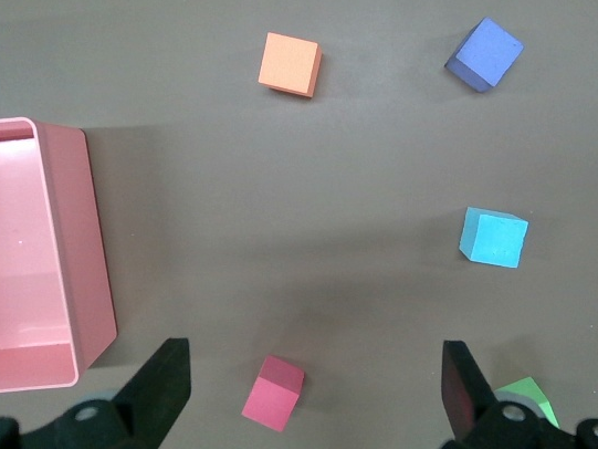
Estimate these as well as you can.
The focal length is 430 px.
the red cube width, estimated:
2.4 in
